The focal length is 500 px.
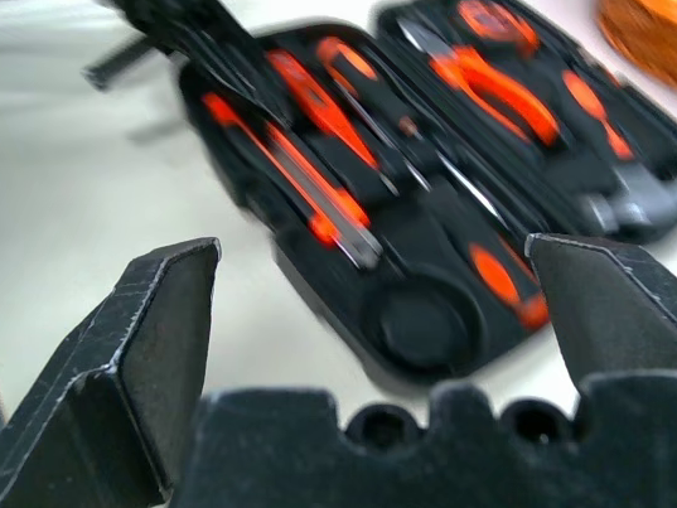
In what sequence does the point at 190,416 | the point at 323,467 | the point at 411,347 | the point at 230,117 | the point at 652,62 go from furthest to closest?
the point at 652,62
the point at 230,117
the point at 411,347
the point at 190,416
the point at 323,467

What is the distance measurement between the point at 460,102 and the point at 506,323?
152 mm

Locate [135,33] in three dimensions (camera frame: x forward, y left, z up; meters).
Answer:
(0.343, 0.143, 0.155)

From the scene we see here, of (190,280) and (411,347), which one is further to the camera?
(411,347)

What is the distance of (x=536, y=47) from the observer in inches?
14.47

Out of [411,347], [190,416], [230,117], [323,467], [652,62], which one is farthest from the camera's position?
[652,62]

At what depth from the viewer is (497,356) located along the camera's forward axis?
22.5 centimetres

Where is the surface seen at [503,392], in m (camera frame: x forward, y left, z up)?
(0.239, -0.079, -0.066)

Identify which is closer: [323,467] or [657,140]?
[323,467]

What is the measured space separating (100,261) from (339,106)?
0.537 feet

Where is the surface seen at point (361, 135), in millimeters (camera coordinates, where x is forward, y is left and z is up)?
(293, -14, 71)

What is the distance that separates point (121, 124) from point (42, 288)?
0.373ft

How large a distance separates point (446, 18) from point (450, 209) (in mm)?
182

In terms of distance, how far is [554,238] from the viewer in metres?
0.093

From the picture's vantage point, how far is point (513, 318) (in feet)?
0.780

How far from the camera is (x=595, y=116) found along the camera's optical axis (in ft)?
1.070

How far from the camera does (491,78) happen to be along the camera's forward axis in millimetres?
328

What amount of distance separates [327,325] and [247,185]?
0.084 metres

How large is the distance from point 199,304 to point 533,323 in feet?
0.631

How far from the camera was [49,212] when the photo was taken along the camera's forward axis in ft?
0.835

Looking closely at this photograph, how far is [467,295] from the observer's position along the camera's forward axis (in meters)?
0.241

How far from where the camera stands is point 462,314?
0.771 ft

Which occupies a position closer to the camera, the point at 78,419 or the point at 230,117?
the point at 78,419
